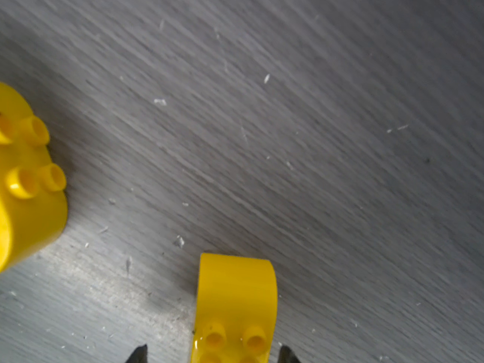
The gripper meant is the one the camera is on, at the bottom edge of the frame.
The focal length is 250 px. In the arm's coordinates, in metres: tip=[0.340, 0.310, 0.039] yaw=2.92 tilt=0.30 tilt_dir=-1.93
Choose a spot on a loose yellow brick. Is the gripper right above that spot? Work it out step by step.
Loose yellow brick: at (232, 295)
Where the gripper would land: (219, 358)
Error right in the image: about 0.005 m
Error up in the image: about 0.022 m
Image right, in the arm's axes = (cos(yaw), sin(yaw)) = (cos(2.92), sin(2.92)) = (-0.976, 0.220)
Image up, in the arm's axes = (-sin(yaw), cos(yaw)) = (-0.220, -0.976)
Move = error right * image right + error up * image up = 0.005 * (-0.976, 0.220) + 0.022 * (-0.220, -0.976) = (-0.010, -0.020) m
Target = tip + move = (0.340, 0.310) + (-0.010, -0.020) = (0.330, 0.290) m
Distance to move = sqrt((-0.010)^2 + (-0.020)^2) = 0.022 m
Lined up (within 0.02 m)? 0.022 >= 0.02, so no
